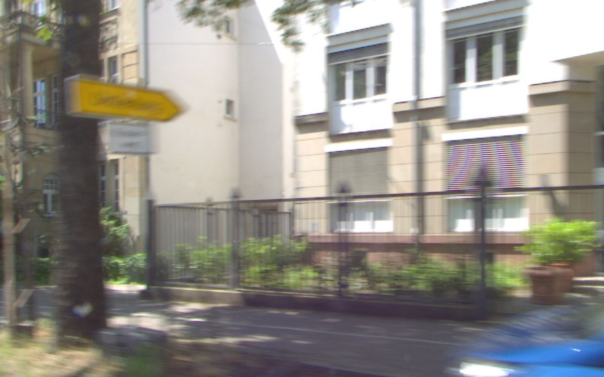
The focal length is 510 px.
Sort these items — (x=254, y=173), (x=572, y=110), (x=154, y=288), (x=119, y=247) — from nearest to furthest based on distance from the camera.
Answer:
1. (x=154, y=288)
2. (x=572, y=110)
3. (x=119, y=247)
4. (x=254, y=173)

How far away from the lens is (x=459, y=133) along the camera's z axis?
547 inches

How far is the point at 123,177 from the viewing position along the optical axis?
70.1 ft

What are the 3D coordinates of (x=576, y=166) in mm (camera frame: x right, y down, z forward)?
(6811, -542, 12360)

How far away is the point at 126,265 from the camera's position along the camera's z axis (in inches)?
689

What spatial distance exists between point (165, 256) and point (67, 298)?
5.36 metres

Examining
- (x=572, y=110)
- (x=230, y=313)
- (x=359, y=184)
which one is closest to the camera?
(x=230, y=313)

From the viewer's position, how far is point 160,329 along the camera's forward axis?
25.6ft

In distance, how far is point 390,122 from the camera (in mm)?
15077

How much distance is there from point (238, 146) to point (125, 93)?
2031 cm

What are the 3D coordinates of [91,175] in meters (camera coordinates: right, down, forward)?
(-2.48, -0.13, 6.32)

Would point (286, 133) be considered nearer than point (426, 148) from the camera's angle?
No

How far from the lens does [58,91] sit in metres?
6.57

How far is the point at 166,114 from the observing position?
19.8ft

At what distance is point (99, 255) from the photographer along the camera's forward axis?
623 centimetres

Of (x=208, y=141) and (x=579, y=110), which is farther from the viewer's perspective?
(x=208, y=141)

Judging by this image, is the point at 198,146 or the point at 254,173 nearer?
the point at 198,146

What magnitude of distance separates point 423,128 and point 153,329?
953 cm

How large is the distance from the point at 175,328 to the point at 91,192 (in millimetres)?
2563

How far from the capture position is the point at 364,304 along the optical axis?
856 cm

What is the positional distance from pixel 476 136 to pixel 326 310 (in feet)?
23.5

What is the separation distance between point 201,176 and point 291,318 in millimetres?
16107

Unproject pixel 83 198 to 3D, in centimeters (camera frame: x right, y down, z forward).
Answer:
(-256, 12, 627)
